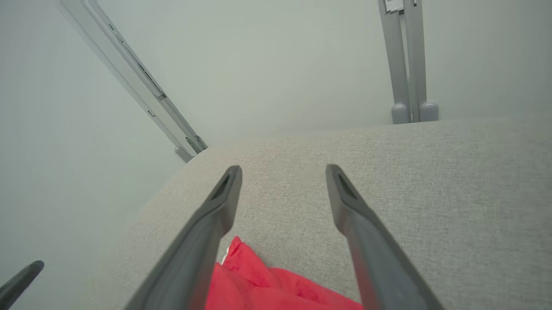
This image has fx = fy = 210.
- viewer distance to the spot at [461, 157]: 22.7 centimeters
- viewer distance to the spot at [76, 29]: 76.7 centimeters
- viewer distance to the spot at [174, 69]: 91.2 centimeters
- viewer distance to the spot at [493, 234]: 16.0 centimeters
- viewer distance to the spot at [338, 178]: 9.3 centimeters
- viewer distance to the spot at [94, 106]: 86.9 centimeters
